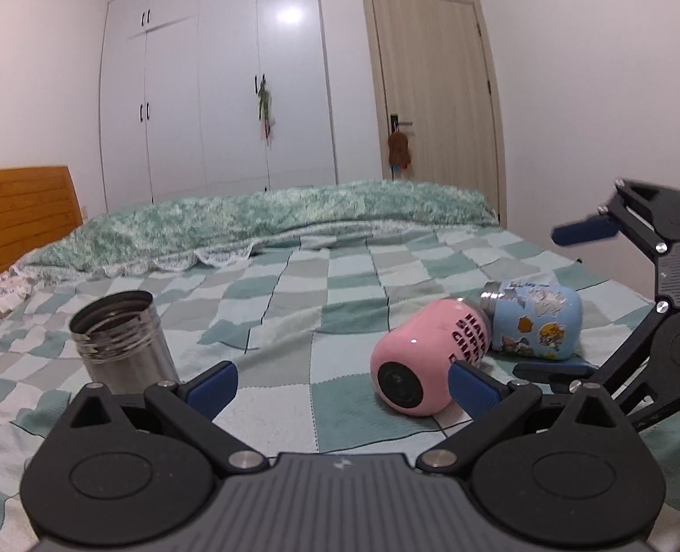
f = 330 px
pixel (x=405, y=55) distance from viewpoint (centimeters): 186.2
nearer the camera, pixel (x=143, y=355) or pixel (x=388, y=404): pixel (x=143, y=355)
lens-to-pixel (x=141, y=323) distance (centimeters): 16.8
